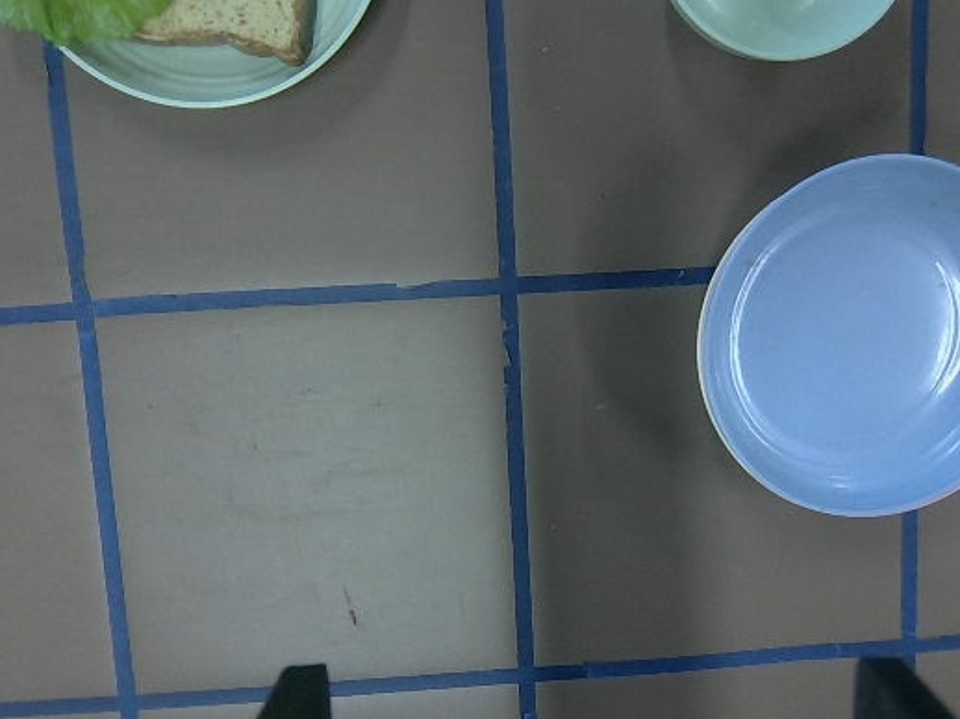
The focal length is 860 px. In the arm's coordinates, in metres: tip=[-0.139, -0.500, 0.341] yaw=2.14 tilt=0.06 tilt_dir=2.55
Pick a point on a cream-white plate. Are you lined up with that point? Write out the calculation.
Cream-white plate: at (221, 76)
Spot straight below the gripper: (511, 416)
Offset right in the image: about -0.156 m
Offset up in the image: about 0.195 m
Image right, in the arm's axes = (cos(yaw), sin(yaw)) = (cos(2.14), sin(2.14)) = (-0.539, 0.842)
Image up, in the arm's axes = (-sin(yaw), cos(yaw)) = (-0.842, -0.539)
Move = offset right * image right + offset up * image up = -0.156 * (-0.539, 0.842) + 0.195 * (-0.842, -0.539) = (-0.080, -0.236) m
Target = tip + move = (-0.139, -0.500) + (-0.080, -0.236) = (-0.219, -0.736) m
Length of the move = sqrt((-0.080)^2 + (-0.236)^2) = 0.249 m
Lined up (within 0.02 m)? 0.249 >= 0.02, so no
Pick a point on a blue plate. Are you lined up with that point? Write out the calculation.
Blue plate: at (875, 336)
Spot straight below the gripper: (511, 416)
Offset right in the image: about 0.217 m
Offset up in the image: about 0.043 m
Image right, in the arm's axes = (cos(yaw), sin(yaw)) = (cos(2.14), sin(2.14)) = (-0.539, 0.842)
Image up, in the arm's axes = (-sin(yaw), cos(yaw)) = (-0.842, -0.539)
Move = offset right * image right + offset up * image up = 0.217 * (-0.539, 0.842) + 0.043 * (-0.842, -0.539) = (-0.153, 0.160) m
Target = tip + move = (-0.139, -0.500) + (-0.153, 0.160) = (-0.292, -0.340) m
Length of the move = sqrt((-0.153)^2 + 0.160^2) = 0.221 m
Lined up (within 0.02 m)? 0.221 >= 0.02, so no
